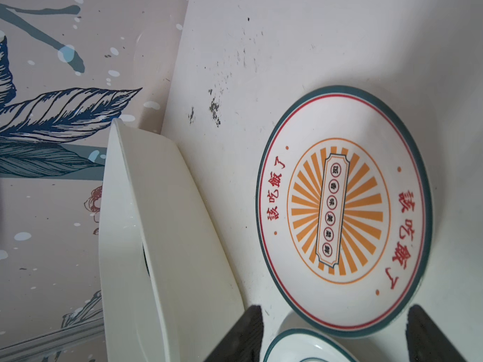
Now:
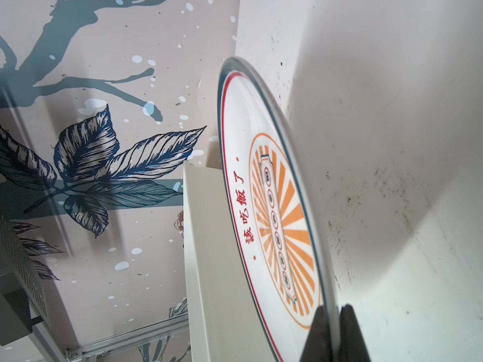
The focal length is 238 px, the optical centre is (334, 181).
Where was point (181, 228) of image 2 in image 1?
[94, 209]
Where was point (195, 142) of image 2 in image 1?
[126, 105]
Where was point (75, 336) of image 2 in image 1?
out of view
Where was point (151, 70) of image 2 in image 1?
[76, 8]
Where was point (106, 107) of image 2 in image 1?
[3, 40]
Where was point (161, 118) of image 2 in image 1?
[82, 69]
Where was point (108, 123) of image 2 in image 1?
[3, 61]
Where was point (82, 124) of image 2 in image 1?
out of view
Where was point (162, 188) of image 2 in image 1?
[74, 156]
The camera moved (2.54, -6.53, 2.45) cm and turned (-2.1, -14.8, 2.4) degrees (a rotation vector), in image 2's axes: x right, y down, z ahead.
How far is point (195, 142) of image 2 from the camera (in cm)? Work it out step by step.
In image 1: (126, 105)
Lens distortion: small, but non-square pixels can throw off triangulation
Estimated depth ≈ 55.1 cm
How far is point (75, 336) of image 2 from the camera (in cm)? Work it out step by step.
In image 1: out of view, so can't triangulate
Estimated depth ≈ 72.7 cm
